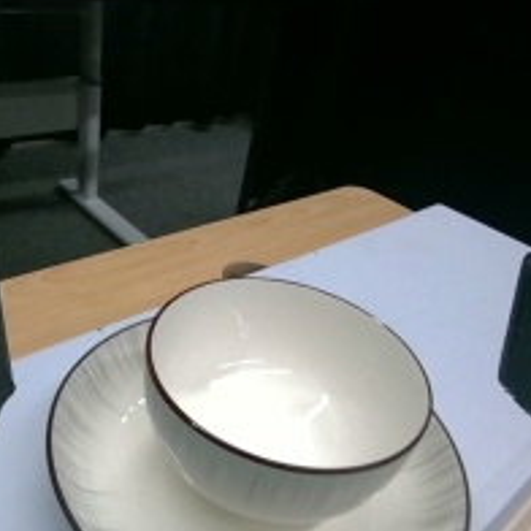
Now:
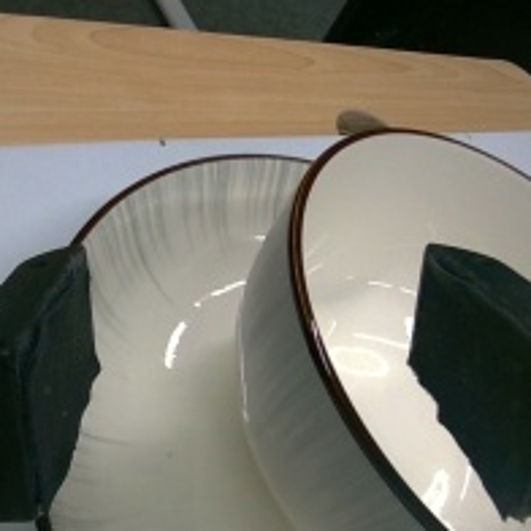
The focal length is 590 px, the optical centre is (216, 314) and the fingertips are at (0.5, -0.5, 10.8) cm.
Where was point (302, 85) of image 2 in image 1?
[191, 259]
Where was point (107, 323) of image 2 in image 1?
[84, 433]
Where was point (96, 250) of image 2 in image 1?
[68, 396]
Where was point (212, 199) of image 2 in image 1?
[132, 351]
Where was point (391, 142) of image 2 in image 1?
[202, 289]
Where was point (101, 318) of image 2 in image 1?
[81, 431]
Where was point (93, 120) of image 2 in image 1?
[55, 330]
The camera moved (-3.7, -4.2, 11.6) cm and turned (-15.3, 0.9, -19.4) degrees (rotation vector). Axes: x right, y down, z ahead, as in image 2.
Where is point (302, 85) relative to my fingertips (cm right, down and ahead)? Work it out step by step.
In image 1: (191, 259)
Lens distortion: small
Corrected for the turn = (191, 259) rotated by (15.3, -0.9, 19.4) degrees = (229, 88)
Disparity in x = 229 - 302 = -73 px
Pixels from centre = 229 - 216 = 13 px
Depth = (focal length × move right - pixels from centre × move ahead) / disparity = (590 × (-3.7) - 13 × 11.6) / (-73) = (-2183 - 150.8) / (-73) = -2333.8 / (-73) = 32.0 cm
Right of the camera = (x - centre x) × depth / focal length = (302 - 216) × 32.0 / 590 = 4.7 cm
Down from the camera = (y - centre y) × depth / focal length = (85 - 314) × 32.0 / 590 = -12.4 cm
Offset = (right, down, depth) - fingertips = (4.7, -12.4, 32.0) - (0.5, -0.5, 10.8) = (4.2, -11.9, 21.2) cm
Between the fingers? no
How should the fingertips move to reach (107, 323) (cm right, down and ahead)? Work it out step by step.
In image 1: (84, 433)
Lens distortion: small
Corrected for the turn = (84, 433) rotated by (15.3, -0.9, 19.4) degrees = (70, 225)
Disparity in y = 225 - 323 = -98 px
Pixels from centre = 225 - 314 = -89 px
Depth = (focal length × move down - pixels from centre × move ahead) / disparity = (590 × (-4.2) - (-89) × 11.6) / (-98) = (-2478 - (-1032.4)) / (-98) = -1445.6 / (-98) = 14.8 cm
Right of the camera = (x - centre x) × depth / focal length = (107 - 216) × 14.8 / 590 = -2.7 cm
Down from the camera = (y - centre y) × depth / focal length = (323 - 314) × 14.8 / 590 = 0.2 cm
Offset = (right, down, depth) - fingertips = (-2.7, 0.2, 14.8) - (0.5, -0.5, 10.8) = (-3.2, 0.7, 4.0) cm
Between the fingers? no
